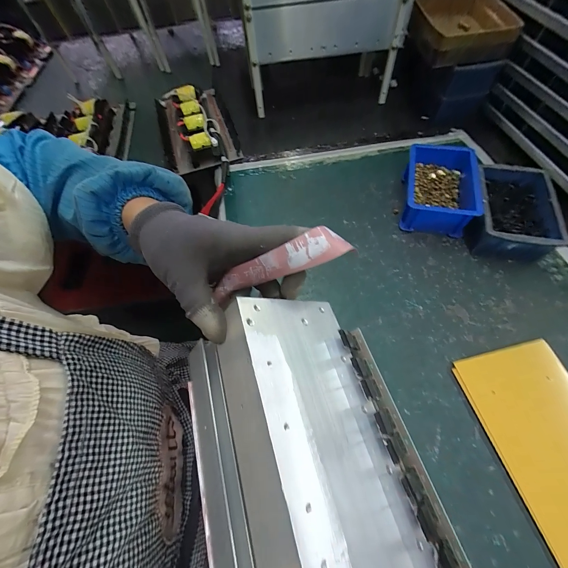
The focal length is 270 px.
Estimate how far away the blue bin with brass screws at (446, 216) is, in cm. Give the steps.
Endpoints: (442, 145), (442, 234)
True span: about 14.2 cm
Apparent span = 234 - 145 = 89 px
Depth = focal length * true span / apparent span = 270 * 14.2 / 89 = 43.1 cm
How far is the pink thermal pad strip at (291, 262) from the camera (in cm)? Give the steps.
Endpoints: (213, 293), (344, 239)
True span: about 11.7 cm
Apparent span = sqrt((344 - 213)^2 + (293 - 239)^2) = 142 px
Depth = focal length * true span / apparent span = 270 * 11.7 / 142 = 22.2 cm
